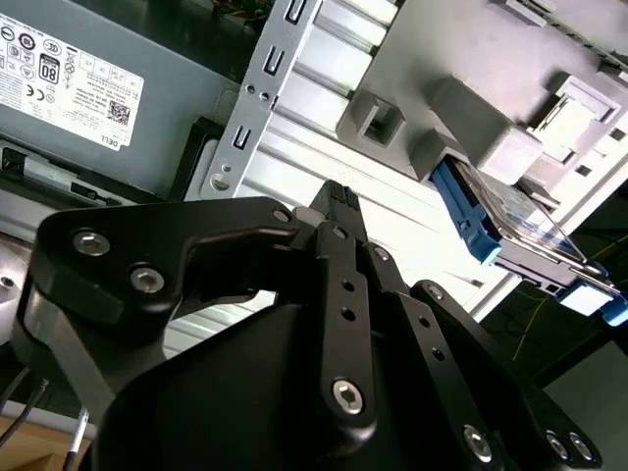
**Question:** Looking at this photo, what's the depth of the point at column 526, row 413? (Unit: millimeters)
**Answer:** 84 millimeters.

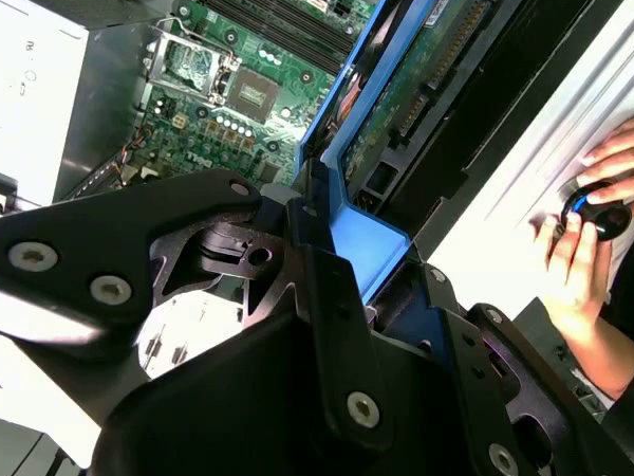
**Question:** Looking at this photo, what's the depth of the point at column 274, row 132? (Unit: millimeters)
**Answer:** 414 millimeters.

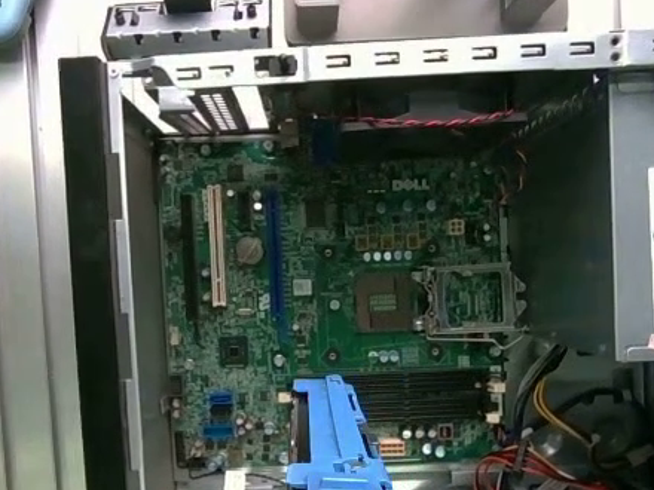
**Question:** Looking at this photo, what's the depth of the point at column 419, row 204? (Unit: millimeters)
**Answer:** 428 millimeters.

